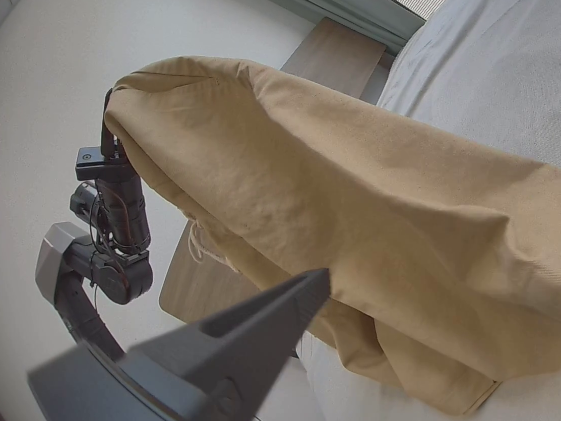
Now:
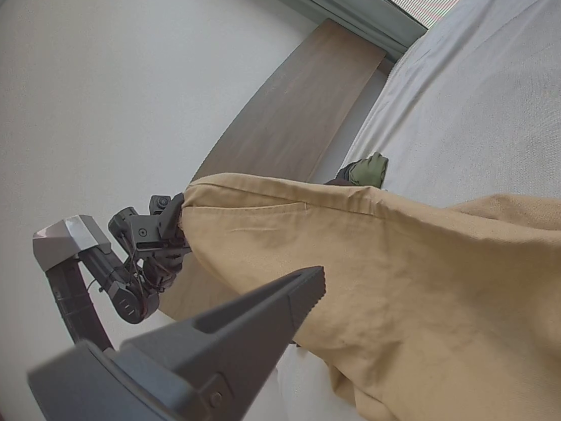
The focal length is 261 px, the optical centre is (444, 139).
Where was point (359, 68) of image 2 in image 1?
[360, 64]
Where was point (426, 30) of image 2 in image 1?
[424, 21]
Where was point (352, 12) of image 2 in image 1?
[349, 8]
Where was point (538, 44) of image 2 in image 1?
[547, 24]
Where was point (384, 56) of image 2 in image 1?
[384, 50]
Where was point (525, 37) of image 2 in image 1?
[532, 18]
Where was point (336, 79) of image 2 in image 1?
[338, 76]
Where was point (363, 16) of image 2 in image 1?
[359, 12]
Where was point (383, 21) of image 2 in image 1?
[380, 16]
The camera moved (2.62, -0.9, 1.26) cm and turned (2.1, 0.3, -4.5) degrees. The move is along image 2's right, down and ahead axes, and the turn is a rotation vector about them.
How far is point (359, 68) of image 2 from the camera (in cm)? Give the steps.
Match in image 1: (360, 64)
Lens distortion: small
Without the rotation = (360, 64) rotated by (-2.1, -0.3, 4.5) degrees = (365, 68)
Parallax in x = 365 - 359 = 6 px, too small to triangulate
Depth ~ 128.0 cm
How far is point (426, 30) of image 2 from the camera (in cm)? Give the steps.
Match in image 1: (424, 21)
Lens distortion: too large to triangulate
Depth ~ 126.9 cm
